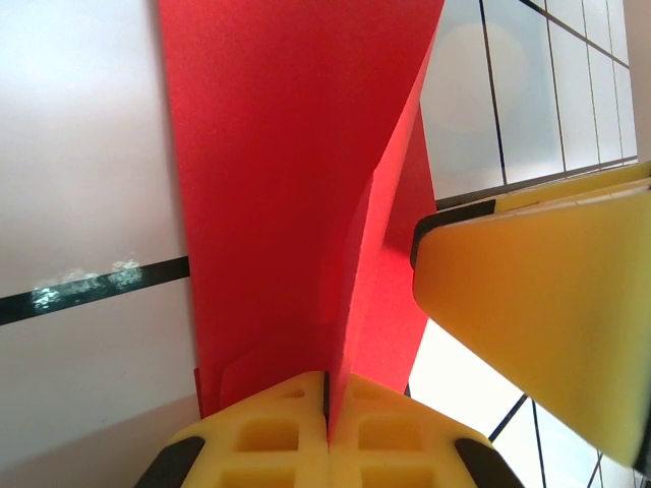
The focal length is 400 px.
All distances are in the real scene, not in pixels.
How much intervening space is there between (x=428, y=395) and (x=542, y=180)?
0.155 metres

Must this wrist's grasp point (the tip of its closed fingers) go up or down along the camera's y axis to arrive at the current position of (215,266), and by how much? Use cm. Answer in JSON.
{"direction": "up", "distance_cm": 3.0}

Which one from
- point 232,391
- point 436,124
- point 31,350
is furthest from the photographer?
point 436,124

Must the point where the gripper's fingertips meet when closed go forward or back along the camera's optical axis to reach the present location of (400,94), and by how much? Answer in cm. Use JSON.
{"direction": "forward", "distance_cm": 3.3}

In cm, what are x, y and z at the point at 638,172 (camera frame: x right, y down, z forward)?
(7.9, -1.9, 10.1)

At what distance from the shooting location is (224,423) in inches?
2.68

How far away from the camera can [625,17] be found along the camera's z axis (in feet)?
1.469

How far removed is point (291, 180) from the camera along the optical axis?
0.097 metres

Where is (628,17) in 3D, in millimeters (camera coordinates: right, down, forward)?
(344, -259, 452)

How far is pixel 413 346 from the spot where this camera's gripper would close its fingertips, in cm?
4.2

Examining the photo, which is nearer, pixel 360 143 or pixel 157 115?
pixel 157 115

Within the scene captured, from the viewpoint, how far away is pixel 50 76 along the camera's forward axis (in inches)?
2.56

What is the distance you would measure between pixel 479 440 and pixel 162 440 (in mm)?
56

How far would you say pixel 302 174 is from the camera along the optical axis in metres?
0.099

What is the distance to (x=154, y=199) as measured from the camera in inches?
2.99

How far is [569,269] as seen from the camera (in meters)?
0.054

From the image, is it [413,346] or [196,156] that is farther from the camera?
[413,346]

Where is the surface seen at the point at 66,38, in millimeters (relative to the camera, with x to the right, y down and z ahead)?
(-43, -35, 67)

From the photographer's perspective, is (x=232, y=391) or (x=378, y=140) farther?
(x=378, y=140)

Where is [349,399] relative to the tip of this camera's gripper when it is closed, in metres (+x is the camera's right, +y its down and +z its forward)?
(0.004, -0.005, -0.016)

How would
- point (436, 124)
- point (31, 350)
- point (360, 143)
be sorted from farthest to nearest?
point (436, 124) → point (360, 143) → point (31, 350)

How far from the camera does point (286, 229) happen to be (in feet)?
0.312

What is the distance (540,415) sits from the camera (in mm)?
208

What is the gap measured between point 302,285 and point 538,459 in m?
0.185

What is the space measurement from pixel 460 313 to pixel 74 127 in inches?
2.87

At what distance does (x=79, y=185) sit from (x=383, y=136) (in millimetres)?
83

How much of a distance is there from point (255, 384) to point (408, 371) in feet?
0.183
